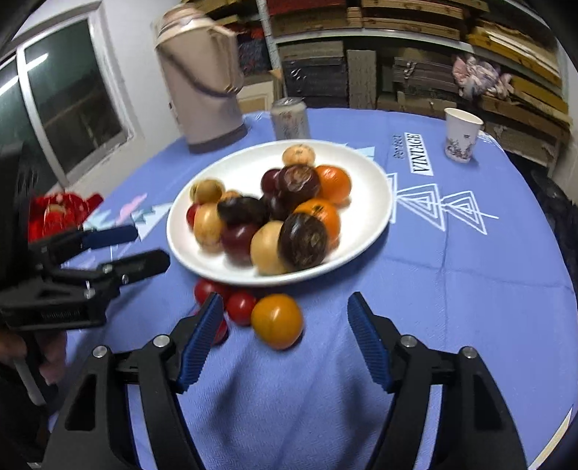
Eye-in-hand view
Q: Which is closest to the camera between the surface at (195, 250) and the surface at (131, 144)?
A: The surface at (195, 250).
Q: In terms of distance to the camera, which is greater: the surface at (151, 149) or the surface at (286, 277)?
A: The surface at (151, 149).
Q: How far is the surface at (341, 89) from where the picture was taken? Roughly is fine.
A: 111cm.
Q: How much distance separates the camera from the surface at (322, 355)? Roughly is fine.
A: 15cm.
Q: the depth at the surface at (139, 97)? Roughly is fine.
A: 100cm.
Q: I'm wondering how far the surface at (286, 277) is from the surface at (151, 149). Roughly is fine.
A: 152cm.
